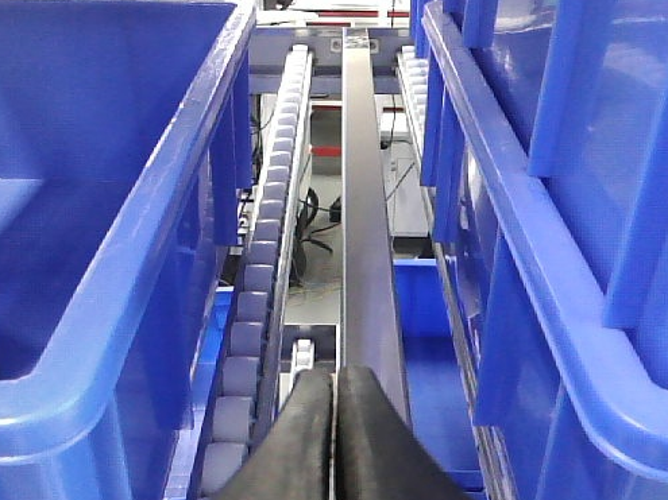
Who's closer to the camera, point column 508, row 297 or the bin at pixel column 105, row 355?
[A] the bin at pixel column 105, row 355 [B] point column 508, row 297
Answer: A
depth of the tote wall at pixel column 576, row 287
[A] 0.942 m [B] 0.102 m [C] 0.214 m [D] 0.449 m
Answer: C
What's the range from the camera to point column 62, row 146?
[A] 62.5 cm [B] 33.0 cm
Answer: A
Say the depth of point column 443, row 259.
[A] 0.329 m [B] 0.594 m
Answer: B
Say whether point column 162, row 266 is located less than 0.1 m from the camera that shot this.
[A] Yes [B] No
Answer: B
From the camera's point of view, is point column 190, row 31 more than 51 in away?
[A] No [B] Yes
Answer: A
